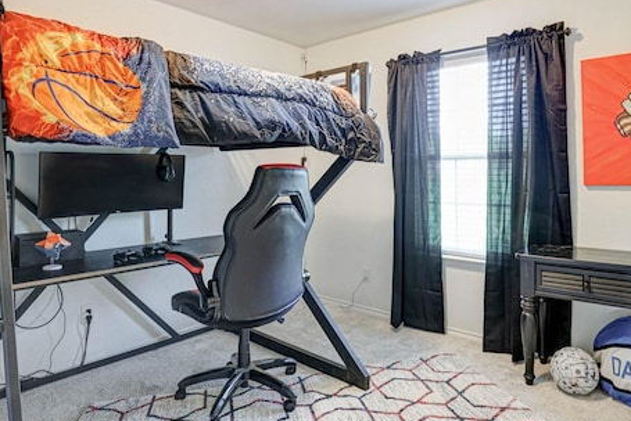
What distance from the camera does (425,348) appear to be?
3.04 meters

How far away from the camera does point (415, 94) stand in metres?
3.24

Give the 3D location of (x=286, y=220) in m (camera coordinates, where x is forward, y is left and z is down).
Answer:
(2.10, 0.13, 0.05)

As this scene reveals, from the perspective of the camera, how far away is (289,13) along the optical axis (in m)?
3.30

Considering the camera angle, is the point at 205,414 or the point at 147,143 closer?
the point at 147,143

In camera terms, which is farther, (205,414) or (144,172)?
(144,172)

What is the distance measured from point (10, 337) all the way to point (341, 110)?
170 centimetres

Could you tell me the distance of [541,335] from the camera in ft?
8.60

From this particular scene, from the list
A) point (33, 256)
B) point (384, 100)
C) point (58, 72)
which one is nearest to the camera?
point (58, 72)

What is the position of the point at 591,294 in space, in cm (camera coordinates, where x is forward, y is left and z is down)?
(220, -151, 46)

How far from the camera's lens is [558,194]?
8.51 feet

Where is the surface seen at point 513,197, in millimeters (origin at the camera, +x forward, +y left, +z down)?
(2753, -1359, -92)

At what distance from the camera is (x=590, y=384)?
2257mm

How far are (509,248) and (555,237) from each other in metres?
0.30

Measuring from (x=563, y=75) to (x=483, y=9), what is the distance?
0.82 metres

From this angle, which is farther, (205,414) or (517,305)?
(517,305)

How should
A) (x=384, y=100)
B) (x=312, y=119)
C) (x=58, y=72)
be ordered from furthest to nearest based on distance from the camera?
(x=384, y=100), (x=312, y=119), (x=58, y=72)

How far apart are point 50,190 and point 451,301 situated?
2.79m

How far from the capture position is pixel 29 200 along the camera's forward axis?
105 inches

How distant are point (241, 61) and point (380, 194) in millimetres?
1715

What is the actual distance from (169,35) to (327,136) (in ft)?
5.88

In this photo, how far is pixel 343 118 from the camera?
2.32m

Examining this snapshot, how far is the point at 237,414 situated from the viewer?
7.53ft
